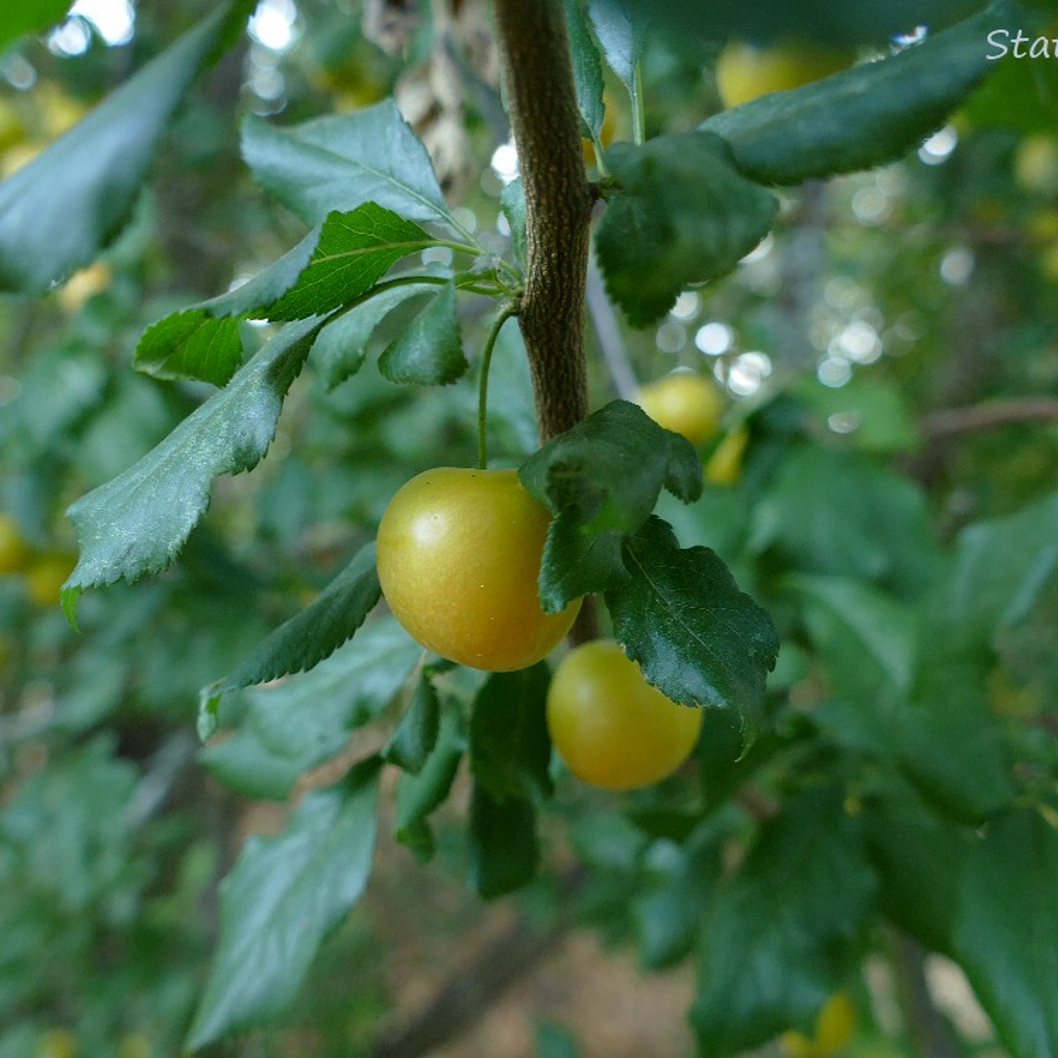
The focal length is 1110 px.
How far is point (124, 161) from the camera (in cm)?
12.1
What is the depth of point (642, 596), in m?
0.12
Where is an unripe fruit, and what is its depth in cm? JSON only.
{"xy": [470, 569], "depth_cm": 12.1}
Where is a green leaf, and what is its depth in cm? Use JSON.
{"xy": [287, 904], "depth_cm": 18.1}
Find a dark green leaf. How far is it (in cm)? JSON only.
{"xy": [185, 473], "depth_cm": 11.7}
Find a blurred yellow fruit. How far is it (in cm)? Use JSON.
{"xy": [773, 68], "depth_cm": 20.1}
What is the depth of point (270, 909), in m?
0.18
